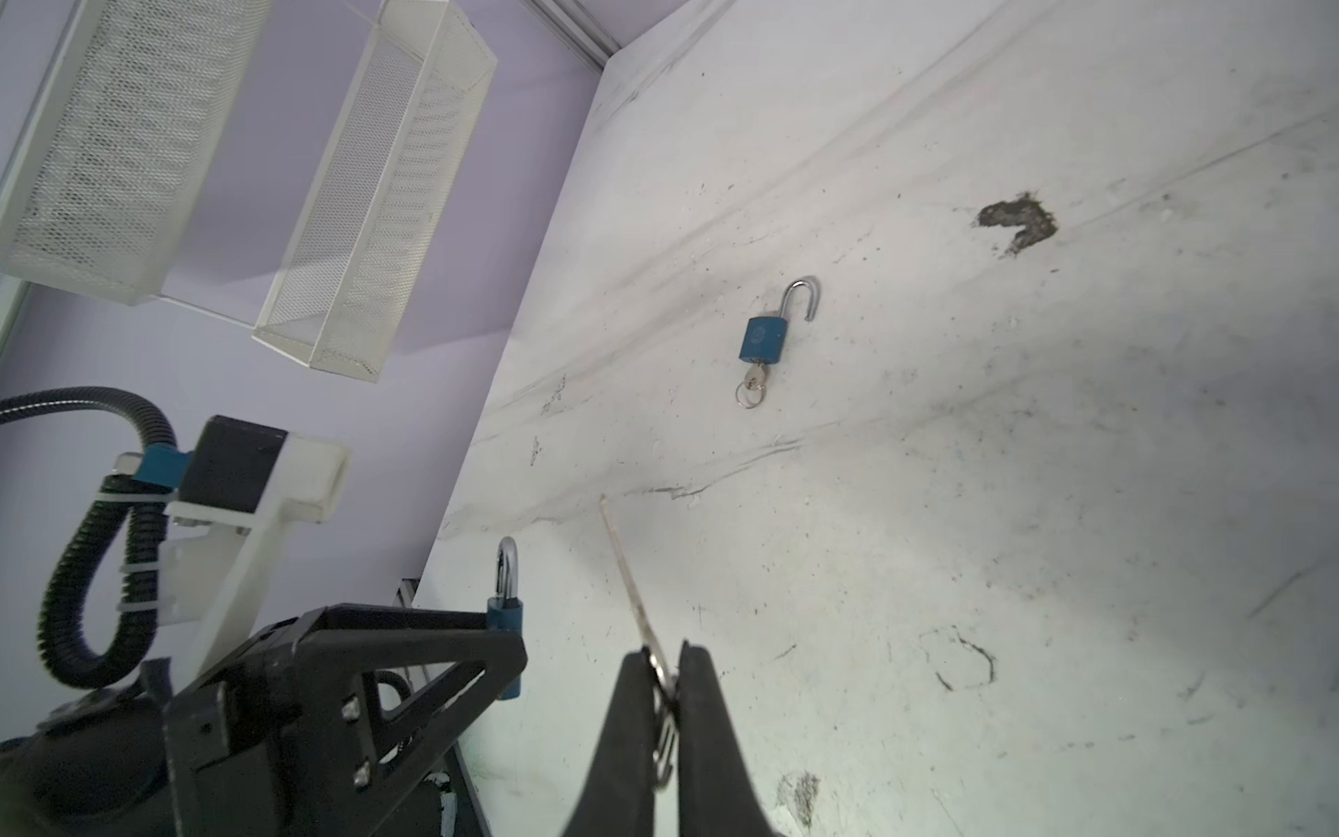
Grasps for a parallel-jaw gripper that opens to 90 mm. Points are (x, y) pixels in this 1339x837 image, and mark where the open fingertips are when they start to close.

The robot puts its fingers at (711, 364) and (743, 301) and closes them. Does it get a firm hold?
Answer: No

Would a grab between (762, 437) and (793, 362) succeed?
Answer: No

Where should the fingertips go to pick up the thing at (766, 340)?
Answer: [[738, 343], [799, 345]]

